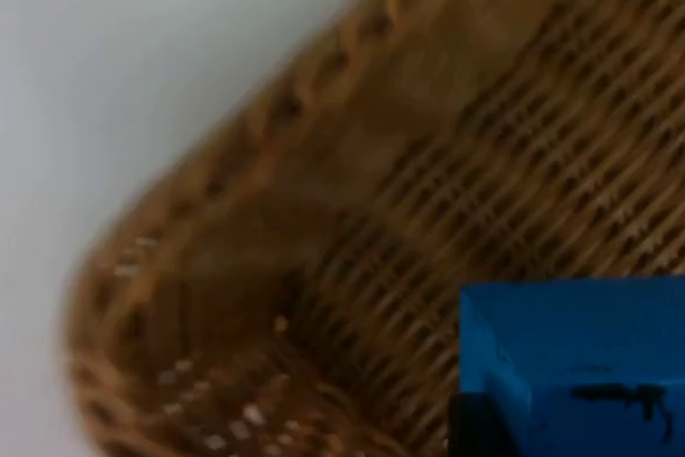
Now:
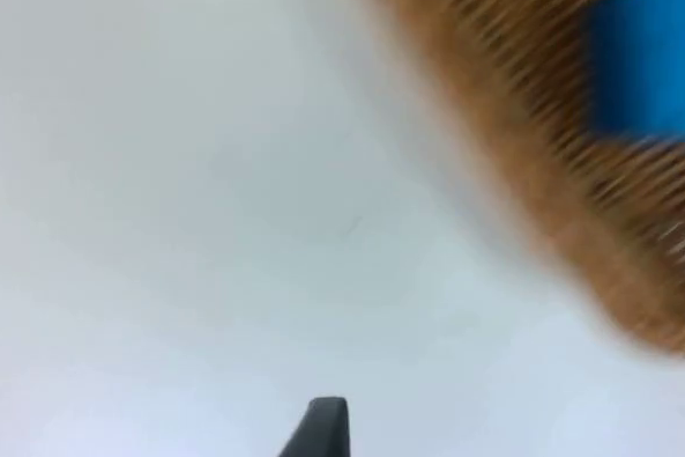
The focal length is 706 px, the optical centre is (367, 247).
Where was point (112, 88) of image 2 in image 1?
out of view
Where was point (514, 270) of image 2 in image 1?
out of view
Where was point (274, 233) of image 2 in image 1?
out of view
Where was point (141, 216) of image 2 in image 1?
out of view
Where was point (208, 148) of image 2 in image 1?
out of view
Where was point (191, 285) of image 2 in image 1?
out of view
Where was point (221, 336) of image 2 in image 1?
out of view
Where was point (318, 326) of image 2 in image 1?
out of view
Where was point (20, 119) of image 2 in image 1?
out of view
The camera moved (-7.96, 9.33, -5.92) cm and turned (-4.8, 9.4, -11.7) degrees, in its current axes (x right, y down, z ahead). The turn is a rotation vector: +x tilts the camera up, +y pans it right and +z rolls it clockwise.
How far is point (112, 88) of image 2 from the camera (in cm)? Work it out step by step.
Same point in image 1: out of view, so can't triangulate
Depth by eye: about 25.4 cm
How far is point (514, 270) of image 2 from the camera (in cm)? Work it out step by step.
Same point in image 1: out of view, so can't triangulate
Depth by eye: about 27.7 cm
